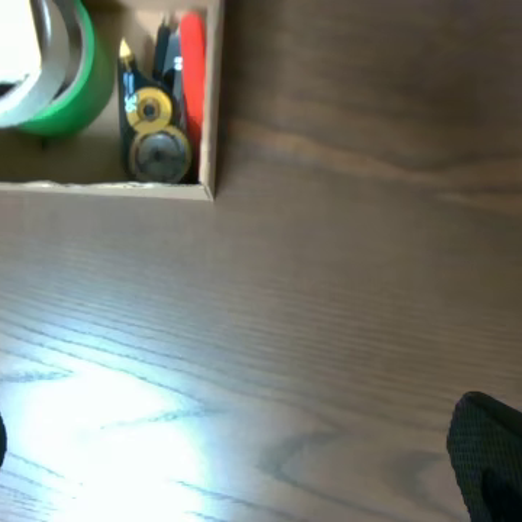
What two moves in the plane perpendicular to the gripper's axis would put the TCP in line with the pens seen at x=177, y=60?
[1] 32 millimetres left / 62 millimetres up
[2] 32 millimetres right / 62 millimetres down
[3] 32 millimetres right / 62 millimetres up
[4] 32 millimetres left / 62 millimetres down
1
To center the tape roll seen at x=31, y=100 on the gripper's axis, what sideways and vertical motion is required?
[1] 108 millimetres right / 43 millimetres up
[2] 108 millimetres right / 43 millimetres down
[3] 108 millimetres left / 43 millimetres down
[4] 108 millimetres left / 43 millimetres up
4
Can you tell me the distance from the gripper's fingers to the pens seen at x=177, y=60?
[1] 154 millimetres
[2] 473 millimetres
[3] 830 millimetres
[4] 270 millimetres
4
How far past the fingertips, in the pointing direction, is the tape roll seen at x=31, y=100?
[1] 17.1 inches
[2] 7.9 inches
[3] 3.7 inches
2
